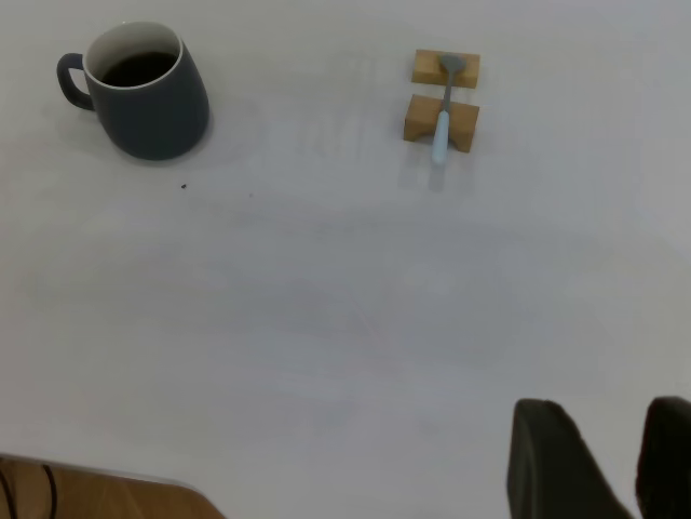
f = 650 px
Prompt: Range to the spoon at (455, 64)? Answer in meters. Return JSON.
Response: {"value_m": 0.621}

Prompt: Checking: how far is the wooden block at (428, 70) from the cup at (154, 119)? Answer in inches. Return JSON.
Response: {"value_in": 10.0}

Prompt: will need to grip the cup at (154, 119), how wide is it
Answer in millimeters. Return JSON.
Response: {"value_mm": 90}

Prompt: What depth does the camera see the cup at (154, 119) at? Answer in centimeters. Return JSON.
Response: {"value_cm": 53.7}

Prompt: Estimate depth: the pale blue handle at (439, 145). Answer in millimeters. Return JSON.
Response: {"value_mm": 547}

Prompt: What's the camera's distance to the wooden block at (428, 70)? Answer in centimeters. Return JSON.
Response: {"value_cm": 61.9}

